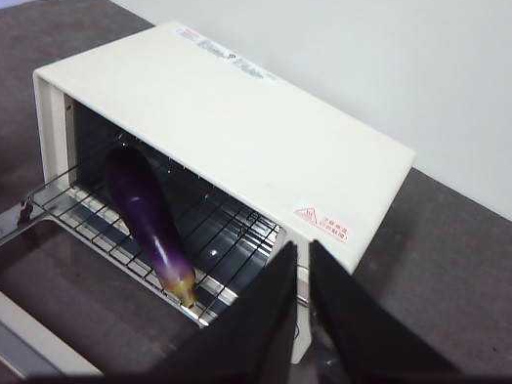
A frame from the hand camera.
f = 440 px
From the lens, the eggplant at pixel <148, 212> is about 17.3 inches away.
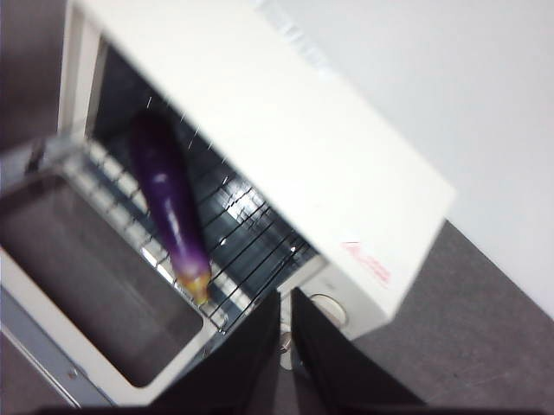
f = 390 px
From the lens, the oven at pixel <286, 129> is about 13.7 inches away.
